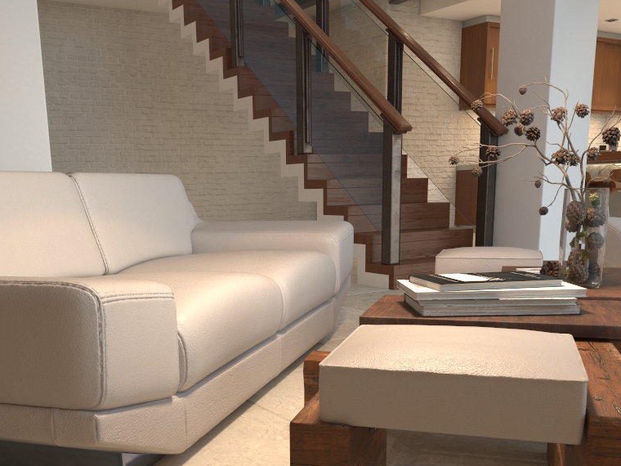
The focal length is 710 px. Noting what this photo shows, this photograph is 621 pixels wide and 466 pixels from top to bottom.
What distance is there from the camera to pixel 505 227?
5303 mm

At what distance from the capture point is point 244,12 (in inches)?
249

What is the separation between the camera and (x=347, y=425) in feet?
3.68

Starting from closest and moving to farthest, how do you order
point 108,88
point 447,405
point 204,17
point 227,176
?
point 447,405 → point 204,17 → point 108,88 → point 227,176

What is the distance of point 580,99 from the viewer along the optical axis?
519 cm

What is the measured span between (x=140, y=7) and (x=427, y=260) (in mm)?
5891

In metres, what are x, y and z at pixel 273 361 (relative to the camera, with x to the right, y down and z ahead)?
(-0.12, 0.43, 2.37)

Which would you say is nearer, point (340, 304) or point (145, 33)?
point (340, 304)

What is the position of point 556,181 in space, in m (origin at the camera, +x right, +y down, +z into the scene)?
(1.67, -0.33, 5.11)

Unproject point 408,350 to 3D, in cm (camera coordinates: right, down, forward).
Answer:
(16, 19, 116)

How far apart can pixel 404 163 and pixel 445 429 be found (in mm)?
5133

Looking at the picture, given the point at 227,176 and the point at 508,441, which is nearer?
the point at 508,441

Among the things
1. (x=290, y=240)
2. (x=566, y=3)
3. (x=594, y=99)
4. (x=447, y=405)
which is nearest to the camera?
(x=447, y=405)

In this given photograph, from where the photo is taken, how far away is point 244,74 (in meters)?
6.37

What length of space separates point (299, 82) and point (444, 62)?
17.0ft

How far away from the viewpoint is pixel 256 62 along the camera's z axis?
6204mm

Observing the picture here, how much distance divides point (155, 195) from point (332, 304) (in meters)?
0.90

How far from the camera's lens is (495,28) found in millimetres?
10232

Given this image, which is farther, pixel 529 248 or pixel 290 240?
pixel 529 248

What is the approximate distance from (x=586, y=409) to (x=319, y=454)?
0.41 m

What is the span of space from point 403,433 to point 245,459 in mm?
472

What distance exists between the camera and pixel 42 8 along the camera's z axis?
28.8 feet

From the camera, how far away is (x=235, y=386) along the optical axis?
2031mm
